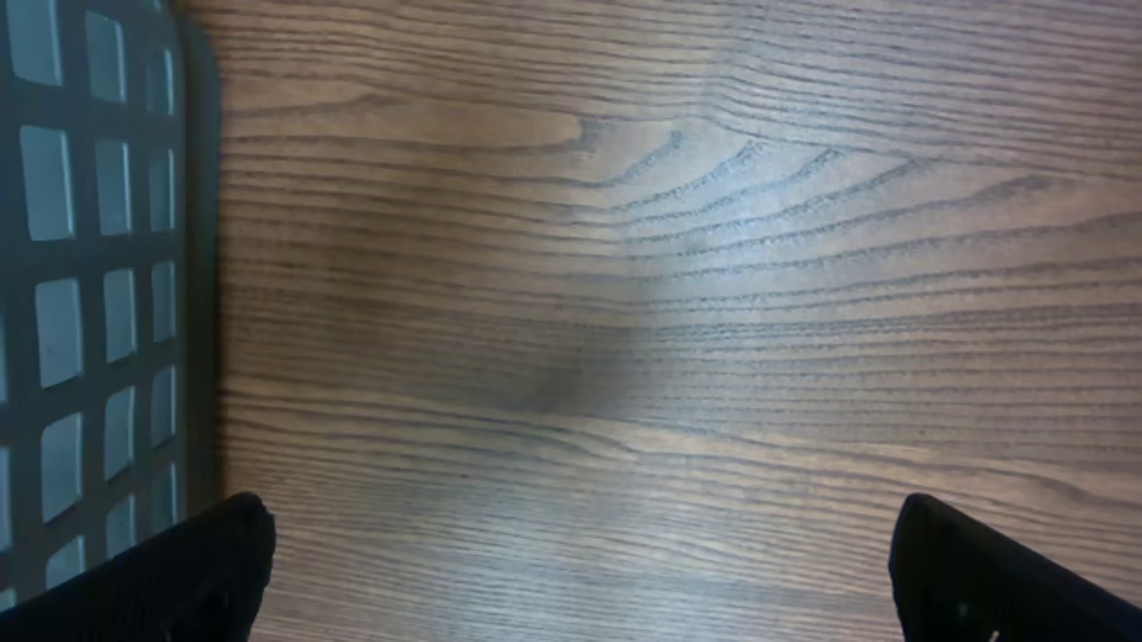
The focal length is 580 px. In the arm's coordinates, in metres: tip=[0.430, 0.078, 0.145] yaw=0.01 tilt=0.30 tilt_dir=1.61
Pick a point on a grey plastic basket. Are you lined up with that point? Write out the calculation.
Grey plastic basket: pixel (109, 189)
Where the gripper would land: (575, 345)
Error right in the picture ≈ -0.127 m
Error up in the picture ≈ 0.058 m
Picture right, in the arm's axes = (cos(yaw), sin(yaw)) = (cos(0.01), sin(0.01)) = (1.000, 0.010)
Picture up, in the arm's axes = (-sin(yaw), cos(yaw)) = (-0.010, 1.000)
Move = error right · picture right + error up · picture up = -0.127 · (1.000, 0.010) + 0.058 · (-0.010, 1.000) = (-0.128, 0.057) m
Goal = tip + move = (0.430, 0.078) + (-0.128, 0.057) = (0.302, 0.135) m
Length of the move = √((-0.128)² + 0.057²) = 0.140 m
Lined up (within 0.02 m)? 0.140 ≥ 0.02, so no
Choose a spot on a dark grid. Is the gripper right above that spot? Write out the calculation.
Dark grid: pixel (57, 107)
Where the gripper would land: (575, 345)
Error right in the picture ≈ -0.123 m
Error up in the picture ≈ 0.076 m
Picture right, in the arm's axes = (cos(yaw), sin(yaw)) = (cos(0.01), sin(0.01)) = (1.000, 0.010)
Picture up, in the arm's axes = (-sin(yaw), cos(yaw)) = (-0.010, 1.000)
Move = error right · picture right + error up · picture up = -0.123 · (1.000, 0.010) + 0.076 · (-0.010, 1.000) = (-0.124, 0.075) m
Goal = tip + move = (0.430, 0.078) + (-0.124, 0.075) = (0.306, 0.153) m
Length of the move = √((-0.124)² + 0.075²) = 0.145 m
Lined up (within 0.02 m)? 0.145 ≥ 0.02, so no
